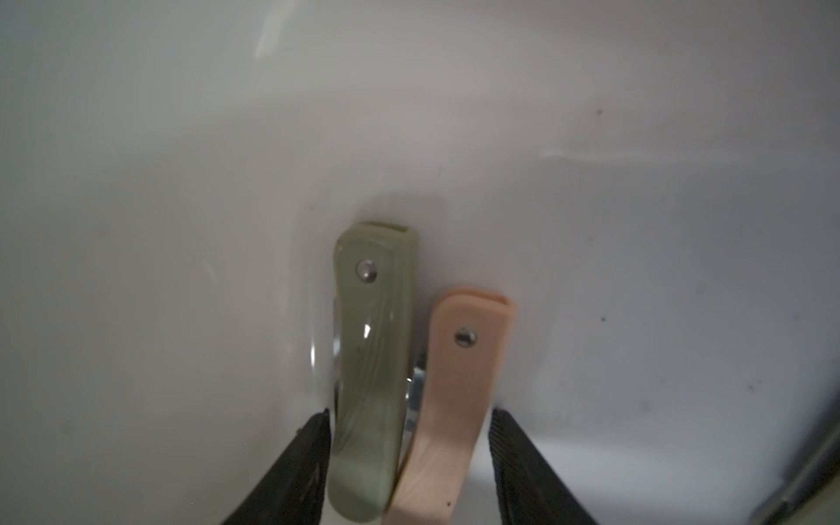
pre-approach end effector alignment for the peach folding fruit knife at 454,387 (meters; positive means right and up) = 0.012, 0.019
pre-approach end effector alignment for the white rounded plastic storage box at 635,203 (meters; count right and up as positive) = 0.056, 0.067
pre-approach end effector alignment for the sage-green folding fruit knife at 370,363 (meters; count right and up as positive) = -0.012, 0.028
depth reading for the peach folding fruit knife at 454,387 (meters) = 0.086
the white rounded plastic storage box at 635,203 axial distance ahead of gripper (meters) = 0.010
